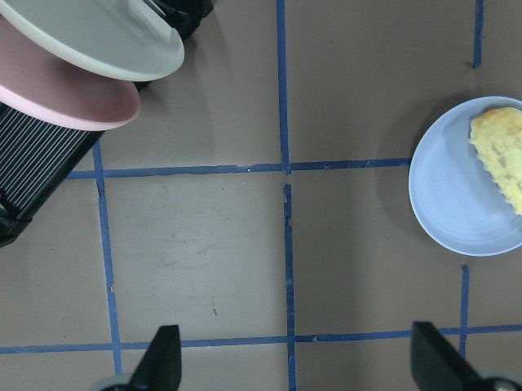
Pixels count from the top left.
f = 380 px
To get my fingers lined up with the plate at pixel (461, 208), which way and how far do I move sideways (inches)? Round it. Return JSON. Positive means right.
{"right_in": 10}

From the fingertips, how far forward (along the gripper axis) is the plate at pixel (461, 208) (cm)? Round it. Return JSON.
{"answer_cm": 34}

